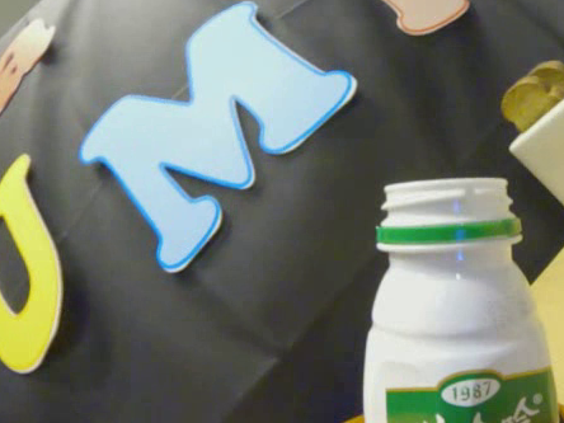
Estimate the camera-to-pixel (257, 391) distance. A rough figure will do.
Estimated at 0.49 meters.
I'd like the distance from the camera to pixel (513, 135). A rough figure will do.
0.48 meters or so.
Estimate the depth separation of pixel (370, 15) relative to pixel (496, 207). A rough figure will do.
Roughly 0.48 meters.
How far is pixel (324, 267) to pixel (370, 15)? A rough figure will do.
Somewhere around 0.44 meters.
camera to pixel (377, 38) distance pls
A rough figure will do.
Pixel (377, 38) sits about 0.55 meters away.
